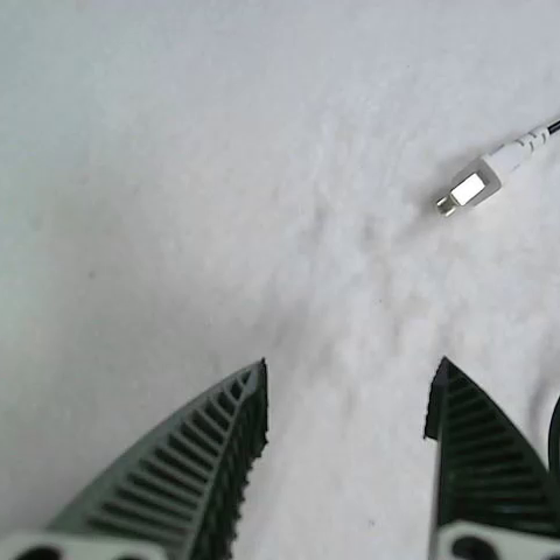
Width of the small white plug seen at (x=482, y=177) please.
11 millimetres.

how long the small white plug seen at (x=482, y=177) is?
46 millimetres.

